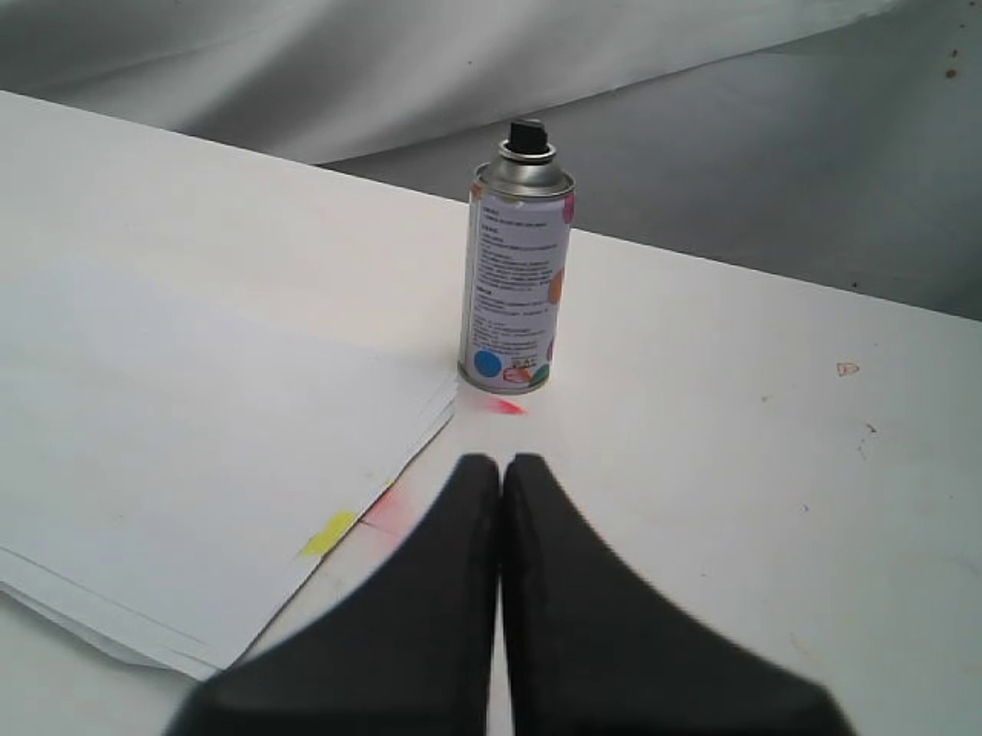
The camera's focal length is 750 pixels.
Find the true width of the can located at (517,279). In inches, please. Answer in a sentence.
The real width of the can located at (517,279) is roughly 2.2 inches.

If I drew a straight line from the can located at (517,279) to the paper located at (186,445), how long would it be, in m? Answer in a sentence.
From the can located at (517,279) to the paper located at (186,445) it is 0.199 metres.

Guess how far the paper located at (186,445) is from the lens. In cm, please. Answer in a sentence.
The depth of the paper located at (186,445) is 40.1 centimetres.

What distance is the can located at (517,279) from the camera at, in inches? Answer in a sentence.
The can located at (517,279) appears at a camera distance of 16.8 inches.

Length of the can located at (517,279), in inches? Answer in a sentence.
Along its longest axis, the can located at (517,279) measures 6.4 inches.

